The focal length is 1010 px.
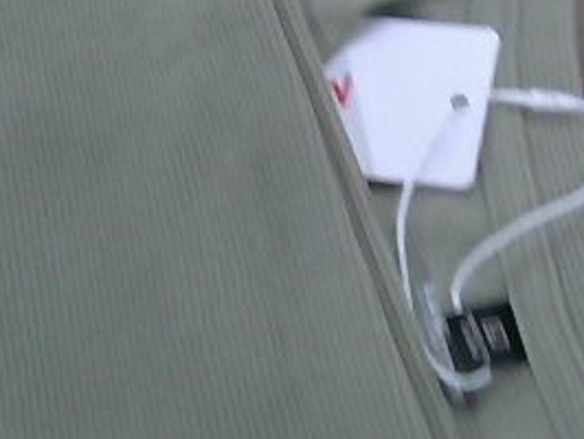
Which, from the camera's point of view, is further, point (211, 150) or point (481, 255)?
point (211, 150)

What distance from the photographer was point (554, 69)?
8.93 inches

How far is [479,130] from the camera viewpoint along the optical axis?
225 millimetres

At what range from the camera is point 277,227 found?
22.9 centimetres

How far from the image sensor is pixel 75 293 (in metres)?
0.239

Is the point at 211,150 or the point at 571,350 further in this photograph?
the point at 211,150

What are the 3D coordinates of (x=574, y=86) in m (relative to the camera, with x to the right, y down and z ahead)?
(0.064, -0.030, 0.225)

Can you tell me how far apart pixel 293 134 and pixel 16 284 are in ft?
0.240

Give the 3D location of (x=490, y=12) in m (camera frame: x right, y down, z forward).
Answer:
(0.046, -0.049, 0.233)

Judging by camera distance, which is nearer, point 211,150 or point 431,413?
point 431,413

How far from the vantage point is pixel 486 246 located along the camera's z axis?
8.60 inches

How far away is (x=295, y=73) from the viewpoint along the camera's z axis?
9.48 inches

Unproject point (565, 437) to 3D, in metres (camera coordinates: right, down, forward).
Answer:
(0.056, 0.045, 0.204)

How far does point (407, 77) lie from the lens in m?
0.233

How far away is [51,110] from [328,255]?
8.2cm

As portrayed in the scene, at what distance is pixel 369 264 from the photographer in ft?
0.734

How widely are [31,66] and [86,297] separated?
6.4cm

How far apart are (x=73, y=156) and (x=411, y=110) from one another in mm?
83

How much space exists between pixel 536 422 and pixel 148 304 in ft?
0.295

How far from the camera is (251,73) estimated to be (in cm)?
24.4

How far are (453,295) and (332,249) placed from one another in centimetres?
2.8
